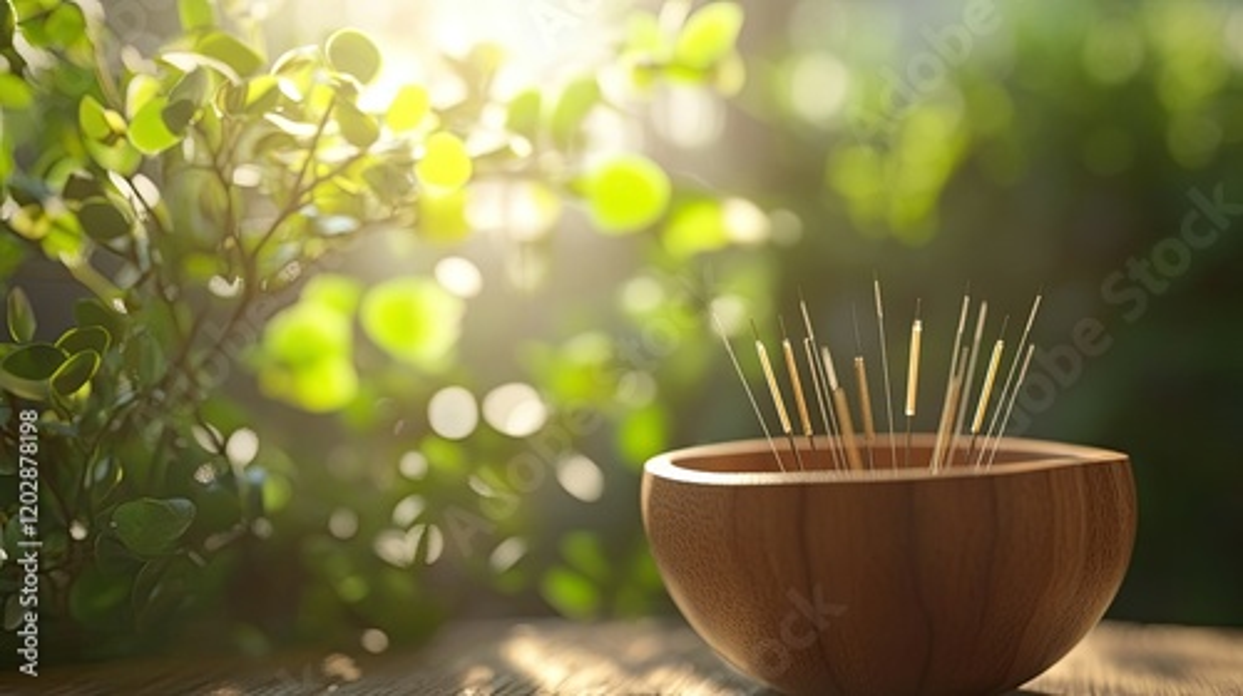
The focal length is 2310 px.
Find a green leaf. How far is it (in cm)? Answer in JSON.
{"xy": [413, 319], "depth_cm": 68.0}
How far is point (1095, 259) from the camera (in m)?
0.782
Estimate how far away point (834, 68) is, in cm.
81.6
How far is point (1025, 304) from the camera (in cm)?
78.6
